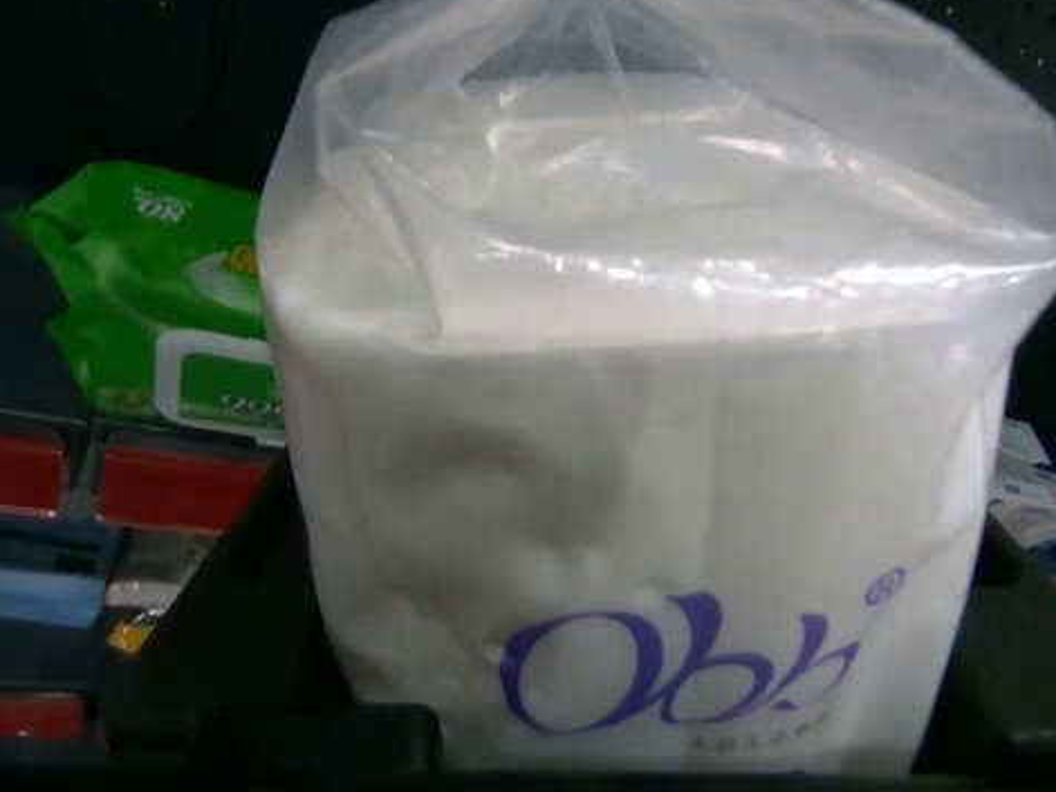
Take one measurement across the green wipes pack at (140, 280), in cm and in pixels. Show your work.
Physical size ≈ 10.2 cm
Endpoints: (126, 161), (157, 415)
Size in the image = √((157 - 126)² + (415 - 161)²) = 256 px
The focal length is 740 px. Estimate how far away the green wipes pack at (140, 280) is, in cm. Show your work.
Distance = focal length · physical size / size in the image = 740 · 10.2 / 256 = 29.5 cm
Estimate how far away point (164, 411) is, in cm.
31.2
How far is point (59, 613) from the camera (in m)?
0.631
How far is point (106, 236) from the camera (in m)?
0.260
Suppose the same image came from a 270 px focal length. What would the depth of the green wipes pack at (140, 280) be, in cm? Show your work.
Distance = focal length · physical size / size in the image = 270 · 10.2 / 256 = 10.8 cm
